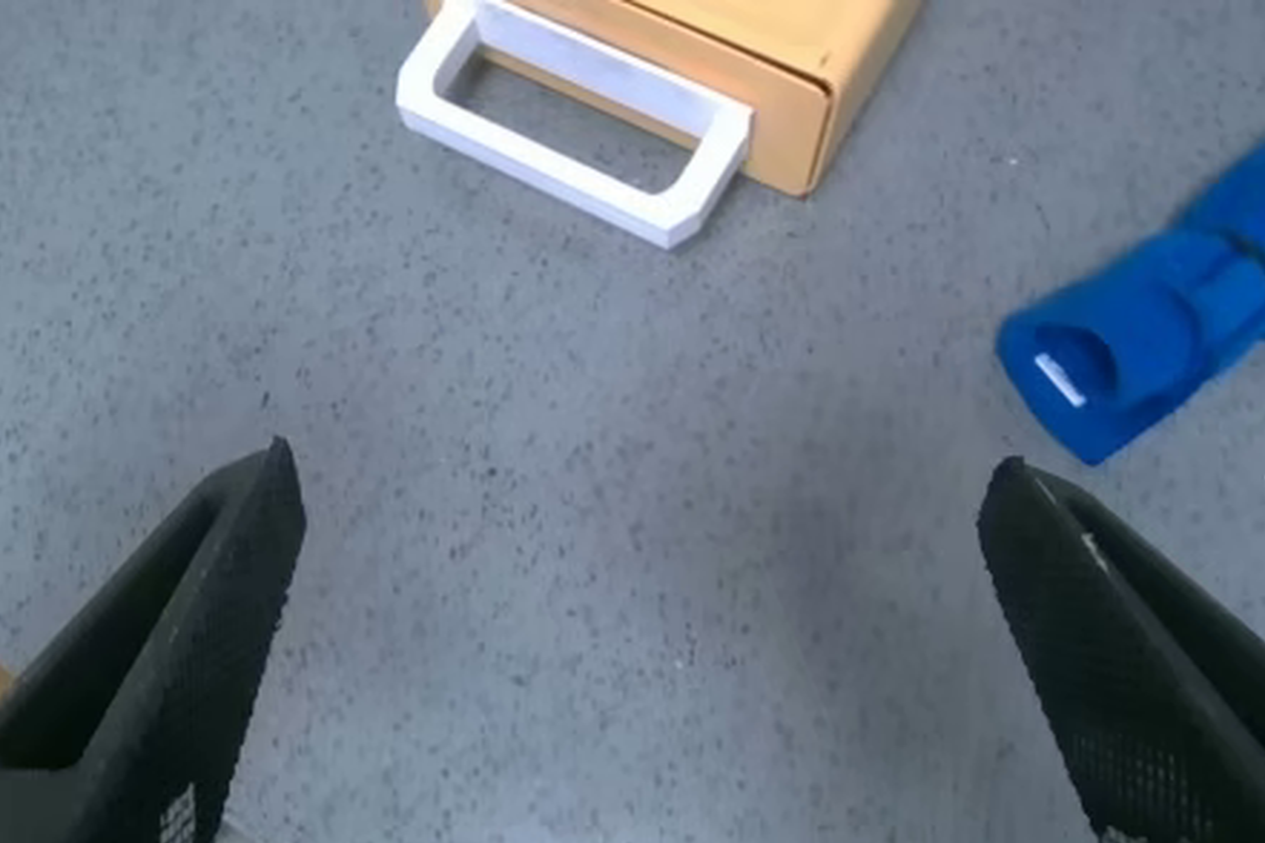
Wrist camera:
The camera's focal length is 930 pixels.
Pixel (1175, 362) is 1.9 inches above the floor.
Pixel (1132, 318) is 2.1 inches above the floor.
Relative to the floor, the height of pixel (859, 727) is 0.0 inches.
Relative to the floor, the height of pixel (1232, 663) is 11.2 inches.
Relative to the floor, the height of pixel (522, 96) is 0.0 inches.
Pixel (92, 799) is 12.0 inches above the floor.
